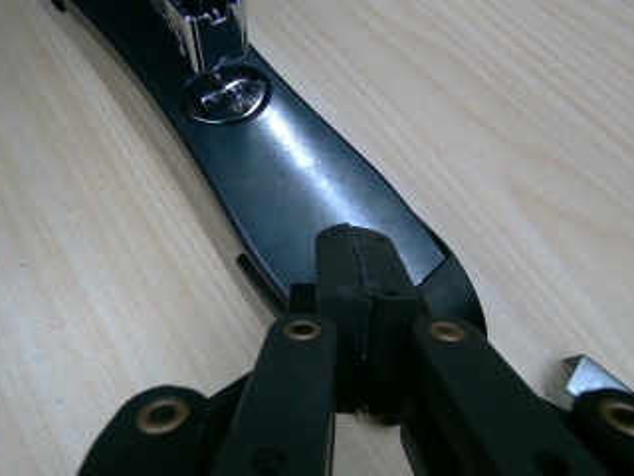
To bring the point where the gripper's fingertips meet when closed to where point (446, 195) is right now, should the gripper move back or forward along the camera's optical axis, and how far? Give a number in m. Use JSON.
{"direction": "forward", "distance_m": 0.032}

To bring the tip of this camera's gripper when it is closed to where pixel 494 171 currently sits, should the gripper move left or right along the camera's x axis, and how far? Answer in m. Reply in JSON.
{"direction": "right", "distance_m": 0.054}

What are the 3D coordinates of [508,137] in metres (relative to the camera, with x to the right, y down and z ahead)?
(0.070, -0.037, 0.158)

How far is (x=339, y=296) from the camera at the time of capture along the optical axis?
0.078 meters

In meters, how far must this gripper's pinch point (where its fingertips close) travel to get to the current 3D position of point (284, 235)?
0.020

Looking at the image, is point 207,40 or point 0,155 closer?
point 207,40

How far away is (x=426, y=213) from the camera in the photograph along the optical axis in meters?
0.141

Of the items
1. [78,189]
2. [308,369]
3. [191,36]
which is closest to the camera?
[308,369]

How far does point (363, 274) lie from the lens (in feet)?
0.278

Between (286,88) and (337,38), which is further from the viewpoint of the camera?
(337,38)

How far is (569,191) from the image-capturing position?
0.150 meters

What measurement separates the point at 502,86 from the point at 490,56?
1.6 cm

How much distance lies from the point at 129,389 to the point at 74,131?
8.8 cm

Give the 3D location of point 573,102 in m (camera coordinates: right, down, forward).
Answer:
(0.100, -0.053, 0.168)

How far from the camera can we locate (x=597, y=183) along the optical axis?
0.501ft

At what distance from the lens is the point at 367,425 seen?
0.112 meters

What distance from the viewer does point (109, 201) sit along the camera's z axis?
133mm

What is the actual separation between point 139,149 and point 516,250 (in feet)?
0.418

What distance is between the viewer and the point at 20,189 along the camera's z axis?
132 mm

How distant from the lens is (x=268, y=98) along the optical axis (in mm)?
137

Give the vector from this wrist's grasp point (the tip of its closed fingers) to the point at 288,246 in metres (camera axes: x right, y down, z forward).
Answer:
(-0.015, -0.006, 0.004)

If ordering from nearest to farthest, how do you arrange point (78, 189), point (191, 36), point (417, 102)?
point (191, 36) → point (78, 189) → point (417, 102)

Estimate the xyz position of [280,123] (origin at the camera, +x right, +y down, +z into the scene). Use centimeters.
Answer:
(-1.1, -3.5, 13.4)

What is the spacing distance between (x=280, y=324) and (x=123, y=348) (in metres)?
0.064

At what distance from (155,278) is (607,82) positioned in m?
0.187

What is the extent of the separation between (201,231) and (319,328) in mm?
72

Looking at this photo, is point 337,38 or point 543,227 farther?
point 337,38
